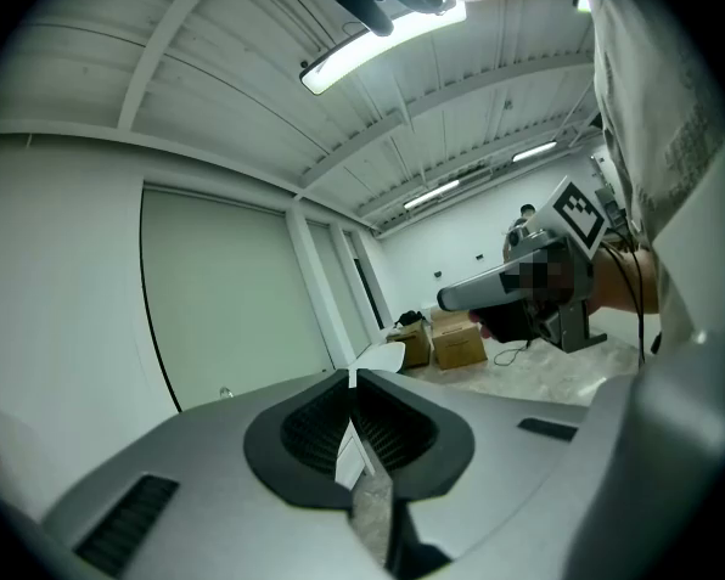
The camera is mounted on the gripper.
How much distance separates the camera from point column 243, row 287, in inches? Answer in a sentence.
Point column 243, row 287 lies at roughly 53.3in from the camera.
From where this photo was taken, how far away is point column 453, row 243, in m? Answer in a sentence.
Looking through the camera, point column 453, row 243 is about 4.486m away.
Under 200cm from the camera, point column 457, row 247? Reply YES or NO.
NO
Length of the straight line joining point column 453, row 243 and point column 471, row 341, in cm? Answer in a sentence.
The segment joining point column 453, row 243 and point column 471, row 341 has a length of 330.3cm.
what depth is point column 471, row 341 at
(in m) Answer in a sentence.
From where the picture was taken, point column 471, row 341 is about 1.949m away.
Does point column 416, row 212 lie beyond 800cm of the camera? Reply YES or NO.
NO
